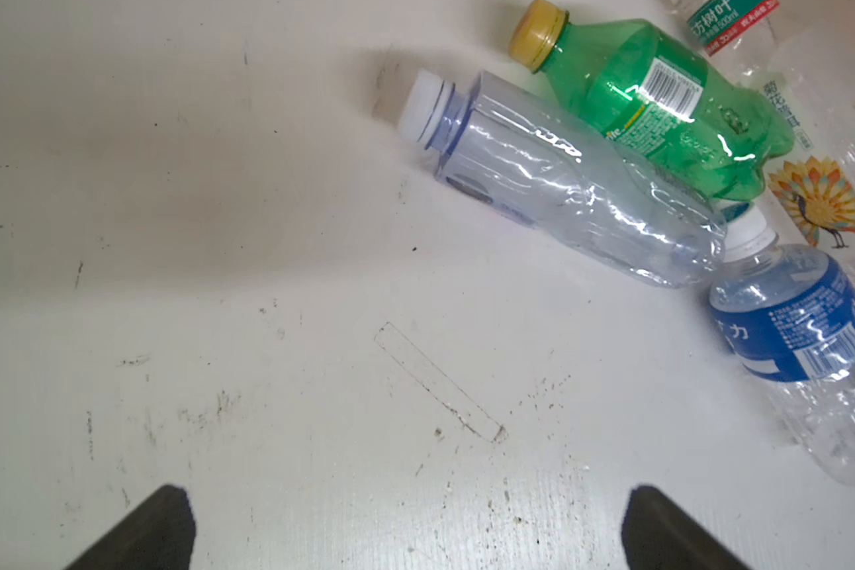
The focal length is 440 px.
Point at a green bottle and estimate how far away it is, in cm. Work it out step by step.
Position in the image: (629, 79)
Edges: (526, 13), (761, 166)
Apparent size = sqrt((761 - 526)^2 + (166 - 13)^2) = 280 px
Real size ≈ 15.0 cm
Distance = focal length * real size / apparent size = 440 * 15.0 / 280 = 23.6 cm
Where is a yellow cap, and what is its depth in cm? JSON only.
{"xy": [540, 26], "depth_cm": 22.7}
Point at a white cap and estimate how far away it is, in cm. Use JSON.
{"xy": [431, 90], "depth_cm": 20.9}
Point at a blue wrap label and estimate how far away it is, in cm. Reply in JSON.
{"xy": [805, 338], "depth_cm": 23.1}
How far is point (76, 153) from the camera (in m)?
0.209
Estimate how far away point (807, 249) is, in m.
0.244
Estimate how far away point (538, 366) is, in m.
0.252
